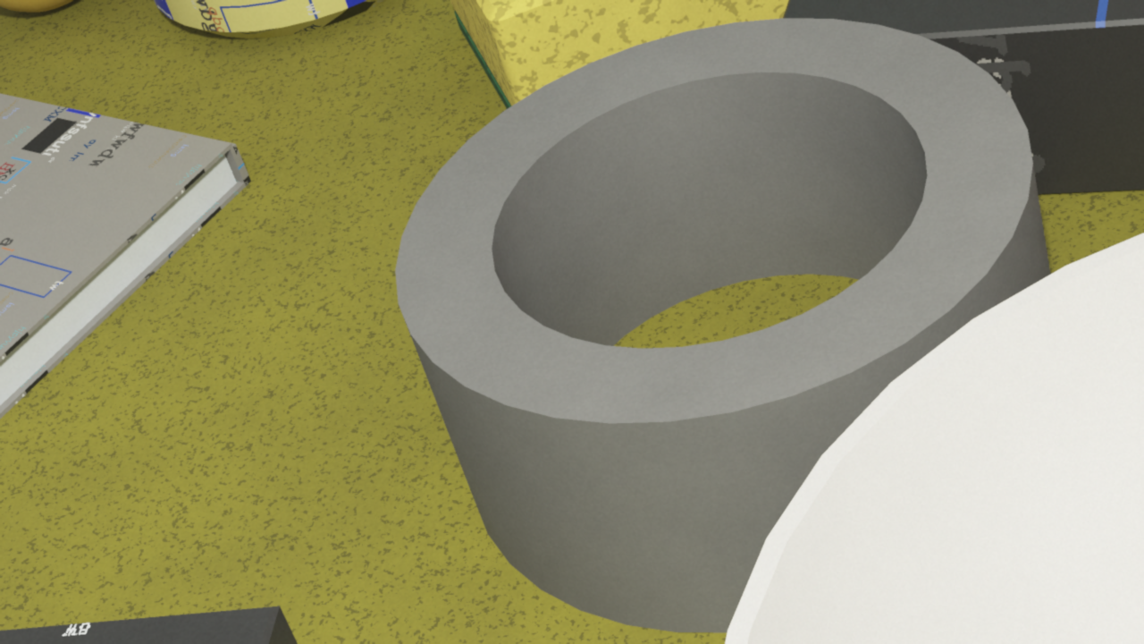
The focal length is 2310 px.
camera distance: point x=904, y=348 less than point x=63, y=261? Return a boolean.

true

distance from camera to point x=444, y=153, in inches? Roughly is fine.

Roughly 20 inches.

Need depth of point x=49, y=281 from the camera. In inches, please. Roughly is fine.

20 inches, roughly.

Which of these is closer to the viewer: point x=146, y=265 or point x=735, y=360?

Point x=735, y=360 is closest.

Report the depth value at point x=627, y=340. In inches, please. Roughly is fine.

It's about 18 inches away.

